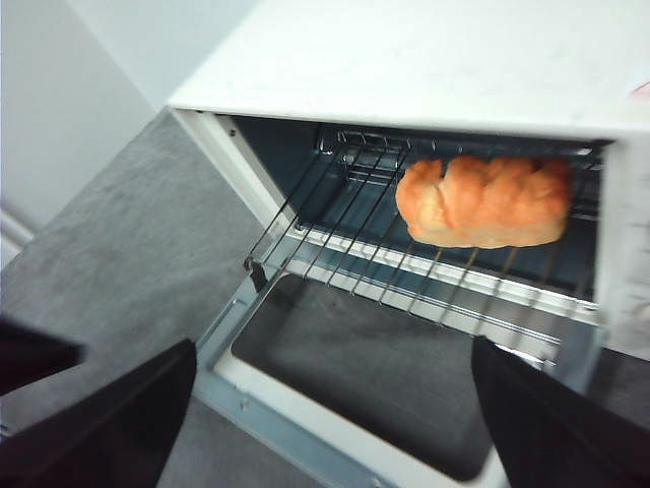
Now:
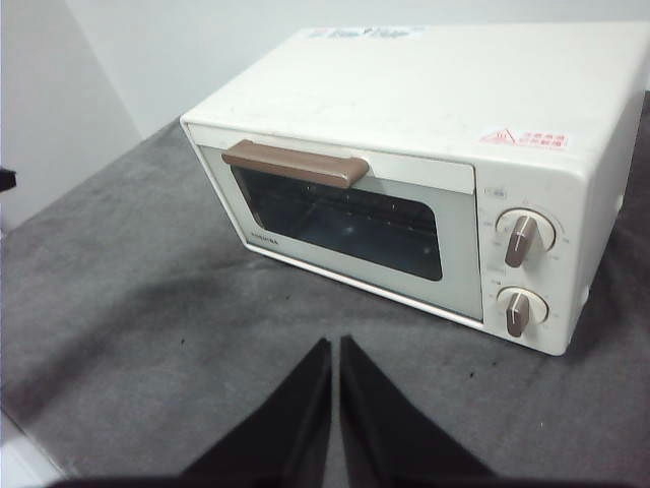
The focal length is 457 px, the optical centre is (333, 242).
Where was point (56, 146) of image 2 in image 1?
[68, 135]
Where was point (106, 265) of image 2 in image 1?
[126, 278]
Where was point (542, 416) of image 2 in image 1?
out of view
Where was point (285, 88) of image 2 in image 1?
[298, 44]
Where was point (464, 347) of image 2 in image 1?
[580, 364]
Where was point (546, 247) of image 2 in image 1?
out of view
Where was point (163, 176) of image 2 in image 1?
[175, 162]
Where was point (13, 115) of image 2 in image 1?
[18, 109]
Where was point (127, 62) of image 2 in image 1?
[123, 31]
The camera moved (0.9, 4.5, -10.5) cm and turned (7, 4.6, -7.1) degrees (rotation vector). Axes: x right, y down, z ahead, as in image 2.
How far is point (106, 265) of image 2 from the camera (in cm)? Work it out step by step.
Same point in image 1: (126, 278)
Lens distortion: small
Without the rotation = (126, 278) rotated by (-7, -4.6, 7.1) degrees = (70, 308)
Shift in y = 308 - 265 = 43 px
Pixels from centre = 308 - 242 = 66 px
Depth = (focal length * move down - pixels from centre * move ahead) / shift = (457 * 4.5 - 66 * (-10.5)) / 43 = (2056.5 - (-693)) / 43 = 2749.5 / 43 = 63.9 cm
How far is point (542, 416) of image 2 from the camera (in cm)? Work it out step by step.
Same point in image 1: out of view, so can't triangulate
Depth by eye ~ 35.8 cm
